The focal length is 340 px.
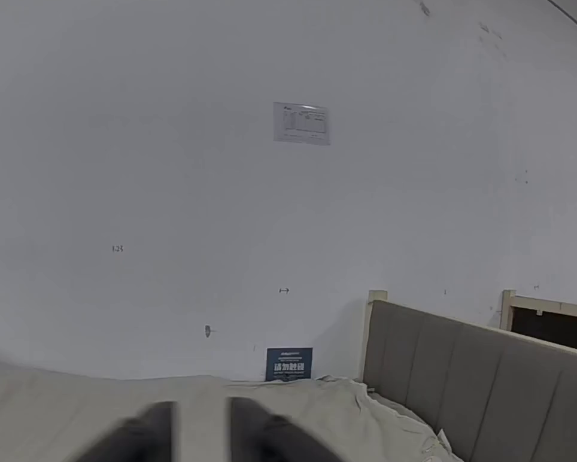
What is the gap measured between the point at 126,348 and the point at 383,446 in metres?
0.90

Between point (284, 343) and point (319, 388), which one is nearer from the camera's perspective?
point (319, 388)

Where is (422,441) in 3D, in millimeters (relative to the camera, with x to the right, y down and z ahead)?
(343, 476, 674)

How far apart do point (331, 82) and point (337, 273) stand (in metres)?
0.78

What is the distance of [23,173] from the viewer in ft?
3.29

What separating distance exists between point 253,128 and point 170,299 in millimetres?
703

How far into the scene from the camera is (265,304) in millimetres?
1214

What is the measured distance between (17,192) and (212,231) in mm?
777

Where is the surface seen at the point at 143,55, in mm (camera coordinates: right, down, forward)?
(-534, -713, 1151)

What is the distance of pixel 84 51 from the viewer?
3.560 ft

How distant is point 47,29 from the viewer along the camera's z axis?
104.2 cm

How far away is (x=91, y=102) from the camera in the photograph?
1087 mm

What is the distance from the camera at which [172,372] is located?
1104mm

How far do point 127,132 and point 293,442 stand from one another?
1.27 m

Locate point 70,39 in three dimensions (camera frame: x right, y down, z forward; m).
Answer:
(-0.848, -0.835, 1.070)

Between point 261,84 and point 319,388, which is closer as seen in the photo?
point 319,388

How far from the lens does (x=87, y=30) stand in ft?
3.58

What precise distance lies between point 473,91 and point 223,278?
1563 mm

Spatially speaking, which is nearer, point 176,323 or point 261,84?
point 176,323

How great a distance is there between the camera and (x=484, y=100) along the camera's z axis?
1581mm

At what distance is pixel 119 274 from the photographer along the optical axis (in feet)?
3.55
